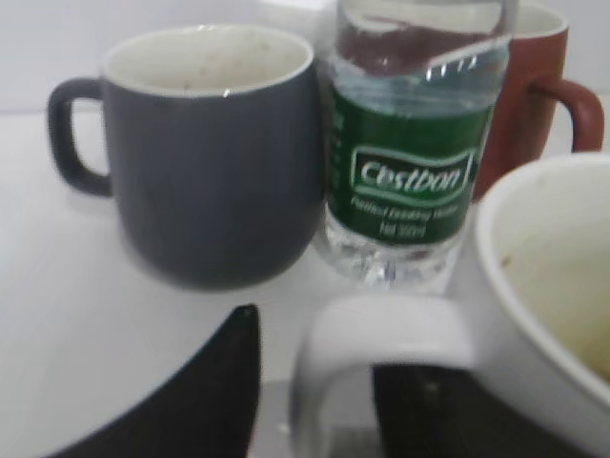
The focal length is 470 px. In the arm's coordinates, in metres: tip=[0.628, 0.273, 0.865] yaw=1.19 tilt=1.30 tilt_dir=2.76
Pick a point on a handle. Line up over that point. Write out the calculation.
Handle: at (381, 329)
Where the gripper would land: (311, 420)
Error right in the picture ≈ 0.014 m
Error up in the picture ≈ -0.009 m (measured parallel to the ground, though from here the point appears above the landing spot)
Picture right, in the arm's axes = (cos(yaw), sin(yaw)) = (cos(1.19), sin(1.19)) = (0.372, 0.928)
Picture up, in the arm's axes = (-sin(yaw), cos(yaw)) = (-0.928, 0.372)
Move = error right · picture right + error up · picture up = 0.014 · (0.372, 0.928) + (-0.009) · (-0.928, 0.372) = (0.014, 0.010) m
New position = tip + move = (0.628, 0.273) + (0.014, 0.010) = (0.642, 0.283) m
Distance to move = √(0.014² + 0.010²) = 0.017 m
Already lined up (within 0.02 m)? 0.017 < 0.02, so yes
